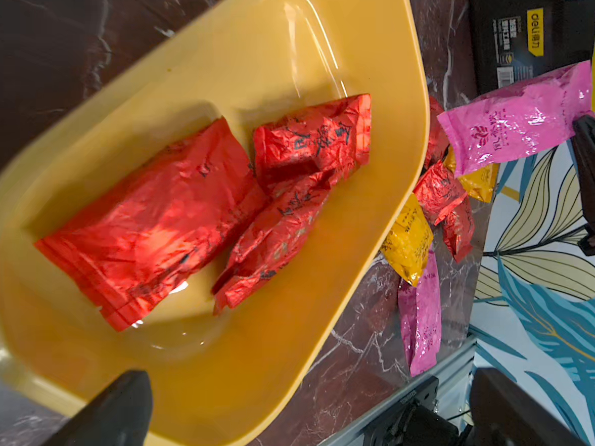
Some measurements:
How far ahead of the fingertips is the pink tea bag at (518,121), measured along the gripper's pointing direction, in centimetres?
20.6
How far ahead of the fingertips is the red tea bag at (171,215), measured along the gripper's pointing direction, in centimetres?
7.4
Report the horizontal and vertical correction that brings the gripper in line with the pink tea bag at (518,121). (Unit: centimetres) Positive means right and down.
16.9, -1.1
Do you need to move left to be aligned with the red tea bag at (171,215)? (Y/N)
Y
